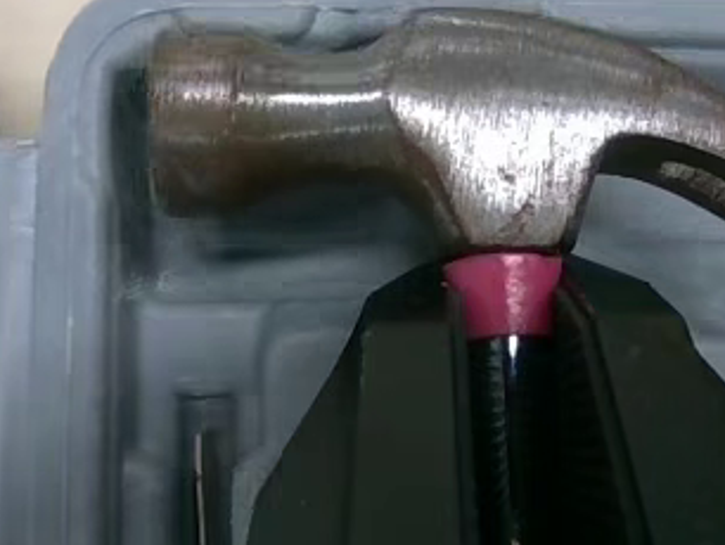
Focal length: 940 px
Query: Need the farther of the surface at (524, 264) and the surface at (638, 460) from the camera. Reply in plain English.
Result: Depth comparison of the surface at (524, 264) and the surface at (638, 460): the farther is the surface at (524, 264).
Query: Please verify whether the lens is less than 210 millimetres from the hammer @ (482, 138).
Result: Yes
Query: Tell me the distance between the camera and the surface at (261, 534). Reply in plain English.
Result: Seen from the camera, the surface at (261, 534) lies at a depth of 65 millimetres.
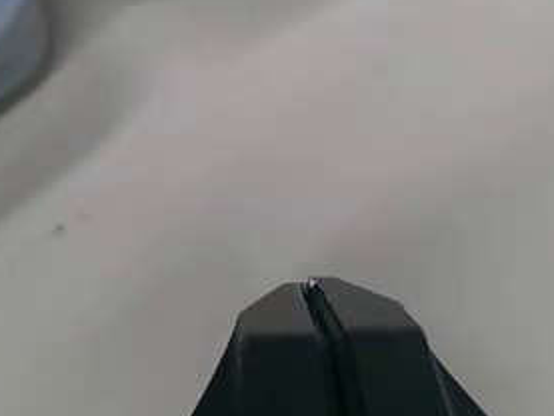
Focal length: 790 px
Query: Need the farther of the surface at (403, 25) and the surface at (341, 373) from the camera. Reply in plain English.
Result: Depth comparison of the surface at (403, 25) and the surface at (341, 373): the farther is the surface at (403, 25).
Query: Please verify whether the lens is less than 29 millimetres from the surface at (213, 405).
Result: No
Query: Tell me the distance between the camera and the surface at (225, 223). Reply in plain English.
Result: Seen from the camera, the surface at (225, 223) lies at a depth of 126 millimetres.
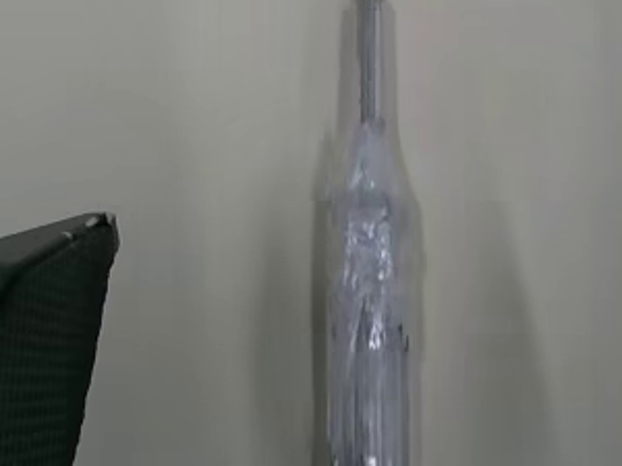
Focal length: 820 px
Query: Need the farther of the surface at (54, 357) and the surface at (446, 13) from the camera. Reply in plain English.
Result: Depth comparison of the surface at (54, 357) and the surface at (446, 13): the farther is the surface at (446, 13).
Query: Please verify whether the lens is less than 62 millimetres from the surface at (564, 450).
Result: No
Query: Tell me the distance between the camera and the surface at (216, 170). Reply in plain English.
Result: Seen from the camera, the surface at (216, 170) lies at a depth of 149 millimetres.
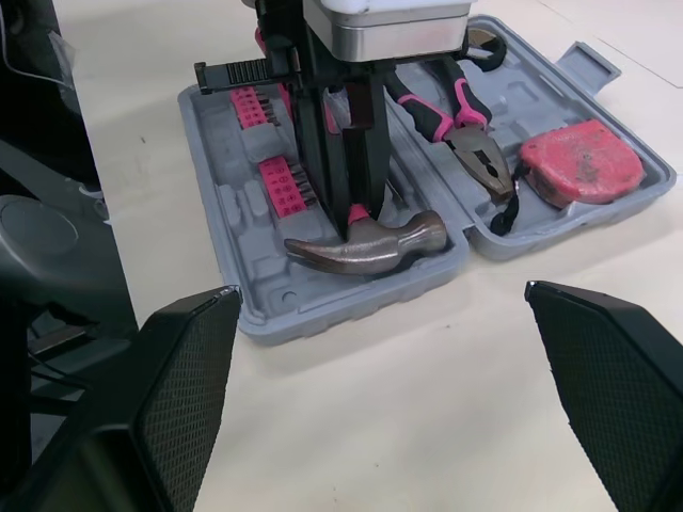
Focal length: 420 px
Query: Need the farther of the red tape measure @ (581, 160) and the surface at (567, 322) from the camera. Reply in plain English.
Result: Depth comparison of the red tape measure @ (581, 160) and the surface at (567, 322): the farther is the red tape measure @ (581, 160).
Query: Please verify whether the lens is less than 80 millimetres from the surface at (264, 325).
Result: No
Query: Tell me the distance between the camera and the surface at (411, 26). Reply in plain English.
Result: Seen from the camera, the surface at (411, 26) lies at a depth of 116 millimetres.
